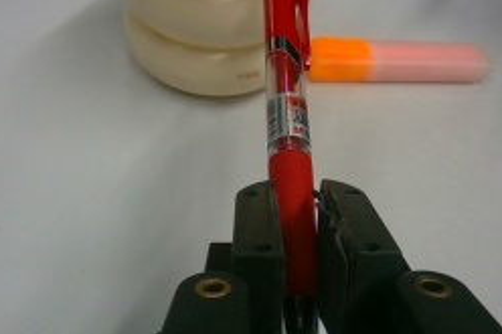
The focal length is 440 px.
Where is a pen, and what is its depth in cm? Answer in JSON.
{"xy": [286, 90], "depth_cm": 10.8}
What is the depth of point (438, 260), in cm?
20.8
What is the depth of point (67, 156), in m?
0.22
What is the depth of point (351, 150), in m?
0.24
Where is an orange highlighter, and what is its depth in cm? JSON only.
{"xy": [349, 59], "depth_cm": 25.7}
